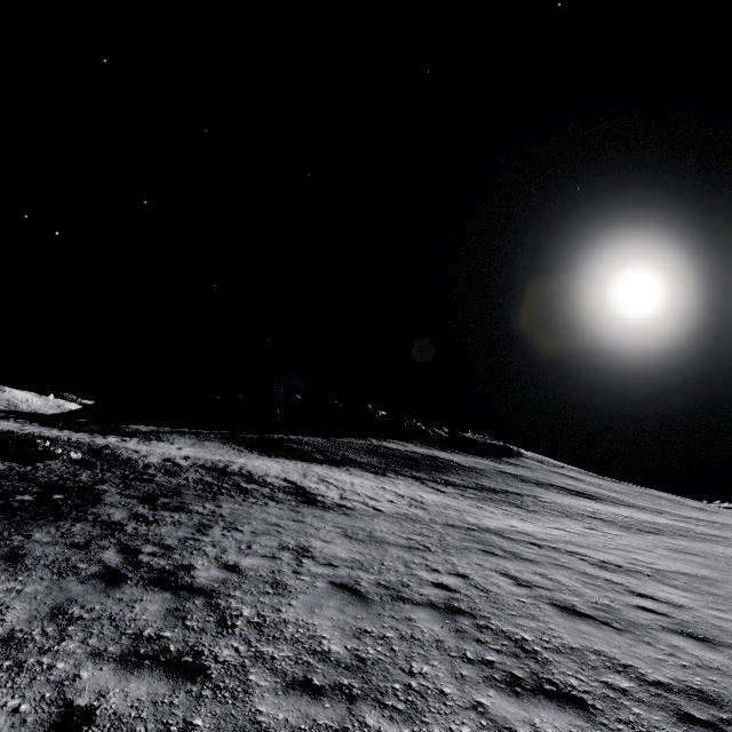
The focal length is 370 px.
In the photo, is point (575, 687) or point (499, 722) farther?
point (575, 687)

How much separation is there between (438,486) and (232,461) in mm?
16307

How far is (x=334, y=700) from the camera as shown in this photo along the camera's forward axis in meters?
3.63

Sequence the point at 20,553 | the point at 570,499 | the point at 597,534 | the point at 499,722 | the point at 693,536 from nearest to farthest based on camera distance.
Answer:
the point at 499,722 → the point at 20,553 → the point at 597,534 → the point at 693,536 → the point at 570,499

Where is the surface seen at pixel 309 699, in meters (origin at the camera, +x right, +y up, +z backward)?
(-0.56, -3.29, -3.61)

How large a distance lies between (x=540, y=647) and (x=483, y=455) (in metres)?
67.1

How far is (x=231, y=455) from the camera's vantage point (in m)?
31.0

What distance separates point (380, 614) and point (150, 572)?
4.28 meters

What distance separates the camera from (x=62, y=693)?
11.4 ft

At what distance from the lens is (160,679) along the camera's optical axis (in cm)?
374

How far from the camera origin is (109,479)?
16.8 meters

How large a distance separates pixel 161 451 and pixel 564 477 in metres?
57.4

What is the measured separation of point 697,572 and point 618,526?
1173 centimetres

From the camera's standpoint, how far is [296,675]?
3.97 m

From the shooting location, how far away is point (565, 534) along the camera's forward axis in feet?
54.0

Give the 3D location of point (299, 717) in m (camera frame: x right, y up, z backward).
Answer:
(-0.61, -3.23, -3.36)

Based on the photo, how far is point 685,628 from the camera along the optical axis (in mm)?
6457

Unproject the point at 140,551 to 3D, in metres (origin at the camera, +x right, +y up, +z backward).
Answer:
(-4.79, -3.94, -7.76)

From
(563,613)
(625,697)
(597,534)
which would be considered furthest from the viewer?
(597,534)

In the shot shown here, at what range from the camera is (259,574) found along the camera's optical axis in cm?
688

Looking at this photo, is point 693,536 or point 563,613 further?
point 693,536

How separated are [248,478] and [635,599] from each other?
60.6 ft

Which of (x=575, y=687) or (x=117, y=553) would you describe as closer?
(x=575, y=687)
